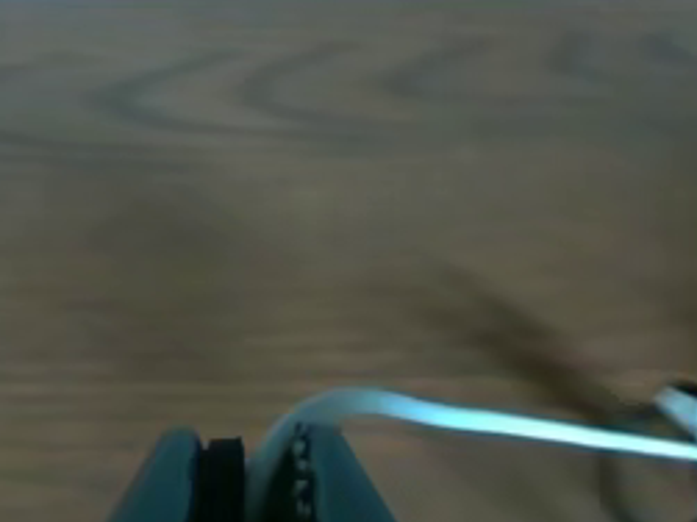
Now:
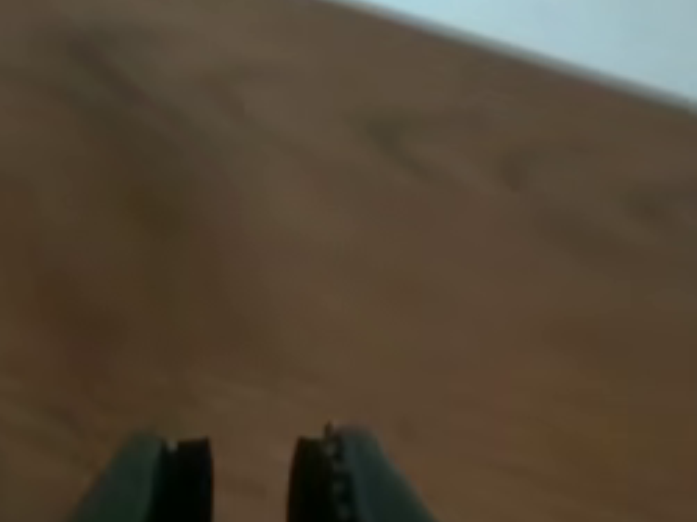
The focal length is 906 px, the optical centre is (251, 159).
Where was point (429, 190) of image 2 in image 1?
[175, 140]
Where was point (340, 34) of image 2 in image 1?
[57, 22]
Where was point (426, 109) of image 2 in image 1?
[159, 65]
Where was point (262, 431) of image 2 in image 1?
[46, 419]
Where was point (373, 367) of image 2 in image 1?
[150, 323]
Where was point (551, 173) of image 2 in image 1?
[297, 86]
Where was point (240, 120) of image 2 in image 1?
out of view
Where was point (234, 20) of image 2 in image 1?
out of view
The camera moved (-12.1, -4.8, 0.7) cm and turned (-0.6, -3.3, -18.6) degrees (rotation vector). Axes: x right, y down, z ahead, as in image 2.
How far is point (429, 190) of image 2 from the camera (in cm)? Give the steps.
Same point in image 1: (175, 140)
Lens distortion: small
Without the rotation = (175, 140) rotated by (0.6, 3.3, 18.6) degrees = (238, 116)
Shift in x = 238 − 429 = -191 px
Pixels from centre = 238 − 251 = -13 px
Depth = (focal length × move right − pixels from centre × move ahead) / shift = (906 × (-12.1) − (-13) × 0.7) / (-191) = (-10962.6 − (-9.1)) / (-191) = -10953.5 / (-191) = 57.3 cm
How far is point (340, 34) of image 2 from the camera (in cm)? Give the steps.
Same point in image 1: (57, 22)
Lens distortion: small
Without the rotation = (57, 22) rotated by (0.6, 3.3, 18.6) degrees = (164, -32)
Shift in x = 164 − 340 = -176 px
Pixels from centre = 164 − 251 = -87 px
Depth = (focal length × move right − pixels from centre × move ahead) / shift = (906 × (-12.1) − (-87) × 0.7) / (-176) = (-10962.6 − (-60.9)) / (-176) = -10901.7 / (-176) = 61.9 cm
